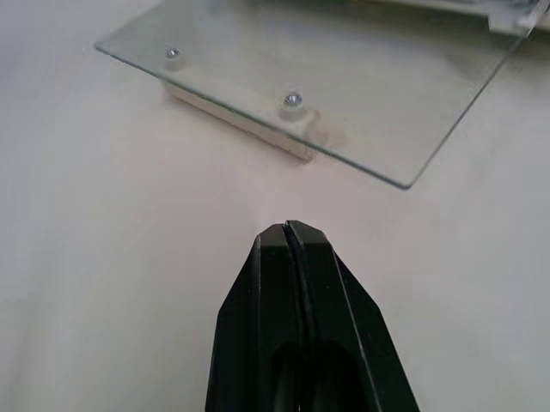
Hey, which is nearer the camera, point (320, 243) or point (309, 152)?
A. point (320, 243)
B. point (309, 152)
Answer:
A. point (320, 243)
What distance is point (278, 102) from the camera at?
A. 0.508m
B. 0.197m
C. 0.123m
D. 0.316m
Answer:
B. 0.197m
distance from camera to point (312, 122)?
A. 0.184m
B. 0.129m
Answer:
A. 0.184m
